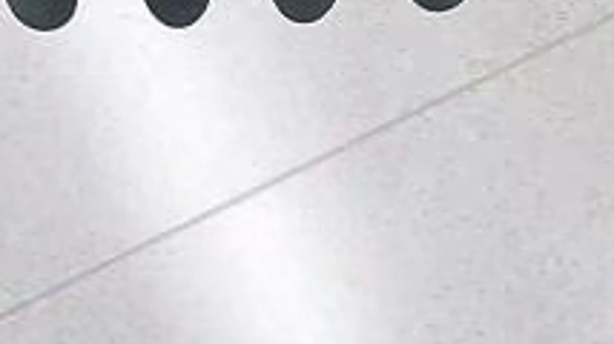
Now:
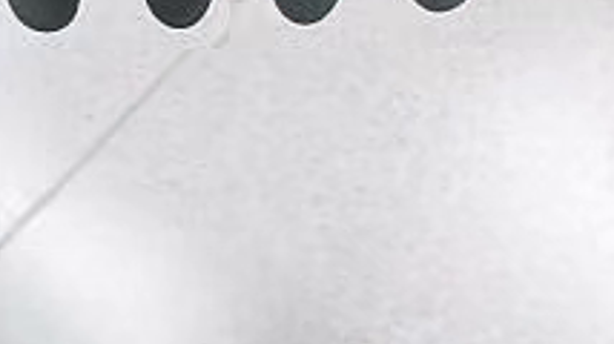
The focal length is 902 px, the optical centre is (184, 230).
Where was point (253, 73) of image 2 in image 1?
[419, 181]
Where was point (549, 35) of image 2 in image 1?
out of view
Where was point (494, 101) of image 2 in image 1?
out of view
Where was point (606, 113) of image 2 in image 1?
out of view
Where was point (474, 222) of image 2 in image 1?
out of view
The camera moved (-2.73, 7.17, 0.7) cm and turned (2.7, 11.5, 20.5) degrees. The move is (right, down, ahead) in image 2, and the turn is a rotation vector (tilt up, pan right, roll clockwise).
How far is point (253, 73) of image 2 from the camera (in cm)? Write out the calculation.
Same point in image 1: (419, 181)
Lens distortion: small
Without the rotation = (419, 181) rotated by (-2.7, -11.5, -20.5) degrees = (213, 178)
Parallax in y = 178 - 73 = 105 px
Pixels from centre = 178 - 230 = -52 px
Depth = (focal length * move down - pixels from centre * move ahead) / parallax = (902 * 7.17 - (-52) * 0.7) / 105 = (6467.34 - (-36.4)) / 105 = 6503.74 / 105 = 61.9 cm
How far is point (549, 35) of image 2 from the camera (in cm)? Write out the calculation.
Same point in image 1: out of view, so can't triangulate
Depth by eye: about 59.9 cm
